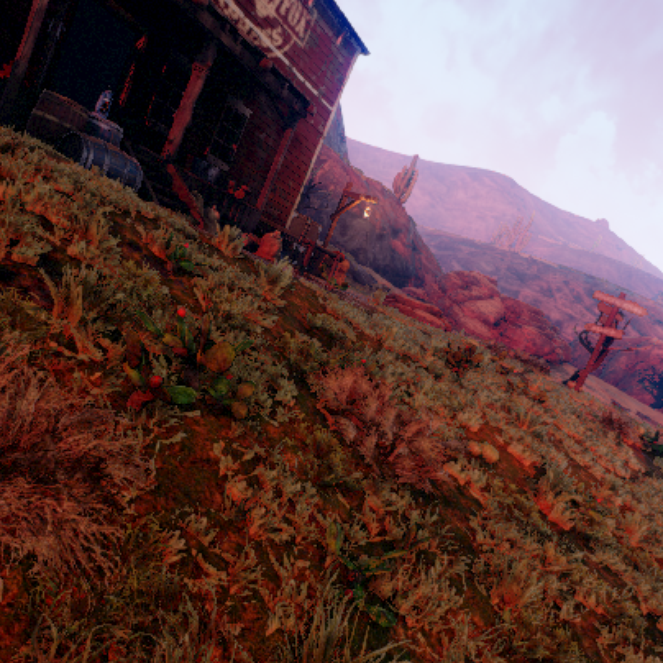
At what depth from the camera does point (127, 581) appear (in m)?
2.05

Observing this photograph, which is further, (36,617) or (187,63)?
(187,63)

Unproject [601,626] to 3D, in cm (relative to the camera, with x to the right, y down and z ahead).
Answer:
(193, 212, 383)

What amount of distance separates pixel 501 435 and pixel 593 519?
4.46ft

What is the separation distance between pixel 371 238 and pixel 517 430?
28411mm

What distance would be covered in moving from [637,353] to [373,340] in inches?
1656

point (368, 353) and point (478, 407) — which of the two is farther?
point (478, 407)

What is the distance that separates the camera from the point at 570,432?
8629 mm

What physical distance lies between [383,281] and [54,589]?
2801 cm

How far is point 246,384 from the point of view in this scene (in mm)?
3521

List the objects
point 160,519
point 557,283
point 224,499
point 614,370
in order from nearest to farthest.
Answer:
point 160,519 < point 224,499 < point 614,370 < point 557,283

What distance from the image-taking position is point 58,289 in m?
3.41

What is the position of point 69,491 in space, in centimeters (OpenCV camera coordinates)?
(-102, 62, 200)

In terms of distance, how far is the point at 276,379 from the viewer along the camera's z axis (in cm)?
418

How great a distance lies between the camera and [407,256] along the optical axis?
1494 inches

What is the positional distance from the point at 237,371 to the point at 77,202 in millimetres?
2124

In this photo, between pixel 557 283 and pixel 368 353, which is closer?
pixel 368 353

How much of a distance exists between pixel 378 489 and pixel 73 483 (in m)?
2.23

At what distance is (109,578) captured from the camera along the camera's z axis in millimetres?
1942

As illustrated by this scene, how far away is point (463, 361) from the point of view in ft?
27.7

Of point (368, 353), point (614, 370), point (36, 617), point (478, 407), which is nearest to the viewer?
point (36, 617)

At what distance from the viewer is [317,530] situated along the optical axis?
3038 millimetres

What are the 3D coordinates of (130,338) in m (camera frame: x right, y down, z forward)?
(-1.04, 0.04, 2.68)
